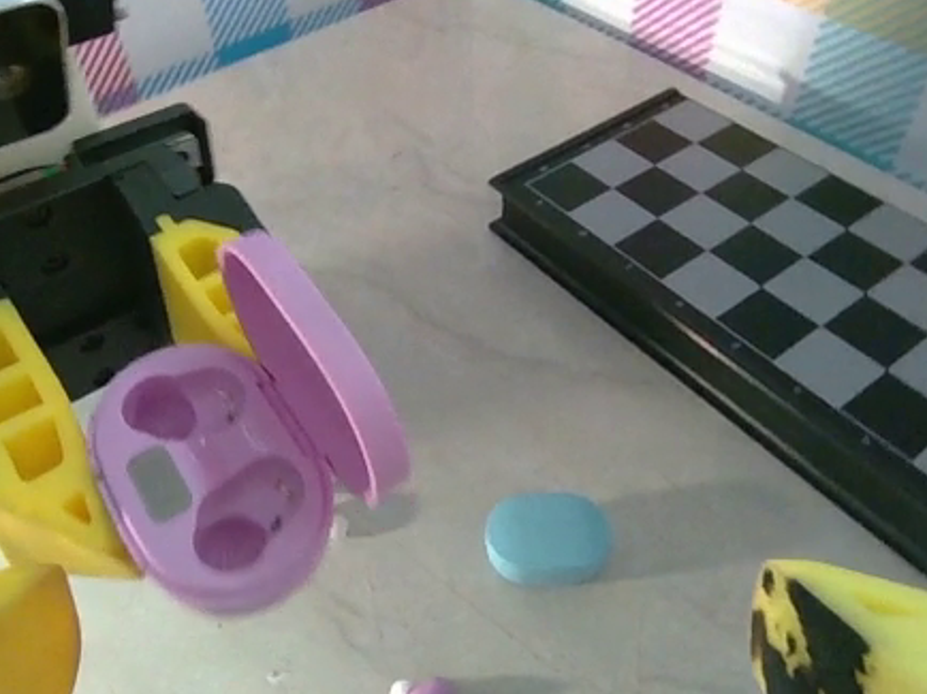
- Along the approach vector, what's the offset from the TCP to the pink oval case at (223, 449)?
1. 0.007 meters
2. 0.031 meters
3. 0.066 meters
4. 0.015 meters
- 3.
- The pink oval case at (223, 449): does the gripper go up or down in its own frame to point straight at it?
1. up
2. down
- 2.
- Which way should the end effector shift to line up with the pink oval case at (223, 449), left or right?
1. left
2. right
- 1.
